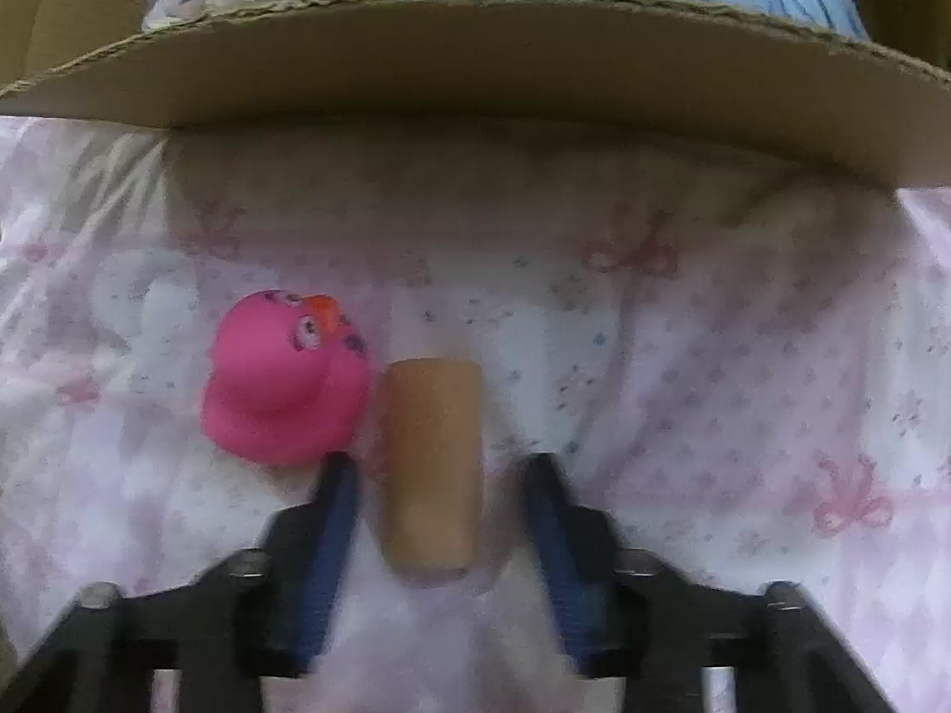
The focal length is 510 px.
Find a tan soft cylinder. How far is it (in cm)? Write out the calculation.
Pixel: (434, 398)
Edge pixels: (430, 571), (433, 359)
Apparent size = √((433 − 430)² + (571 − 359)²) = 212 px
Real size ≈ 5.0 cm
Depth = focal length × real size / apparent size = 510 × 5.0 / 212 = 12.0 cm
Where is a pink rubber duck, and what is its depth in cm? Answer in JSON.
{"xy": [286, 391], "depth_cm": 10.8}
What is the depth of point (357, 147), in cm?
14.8
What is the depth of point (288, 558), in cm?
8.4
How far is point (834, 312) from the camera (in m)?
0.102
